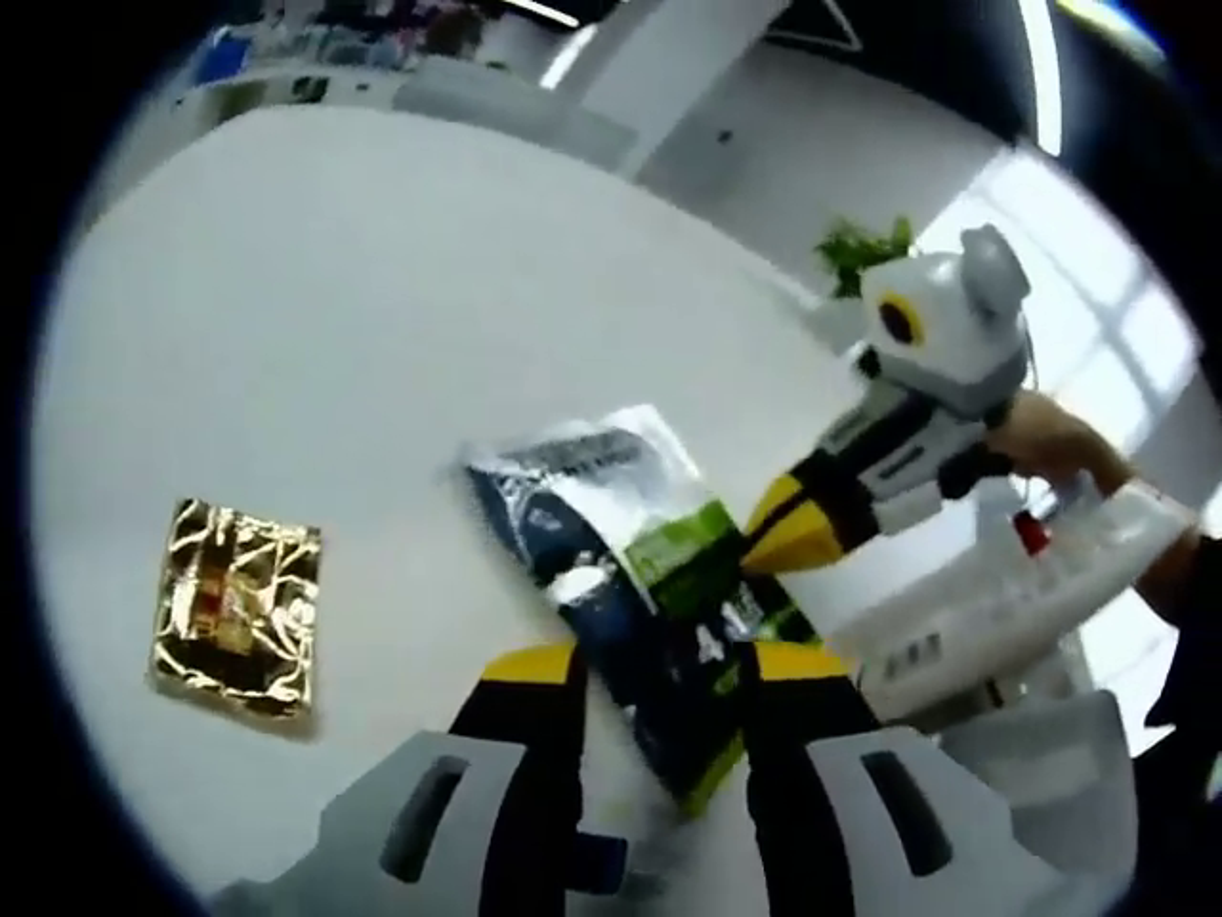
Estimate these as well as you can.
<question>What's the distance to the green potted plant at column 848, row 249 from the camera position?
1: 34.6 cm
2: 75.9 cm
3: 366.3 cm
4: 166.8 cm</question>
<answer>2</answer>
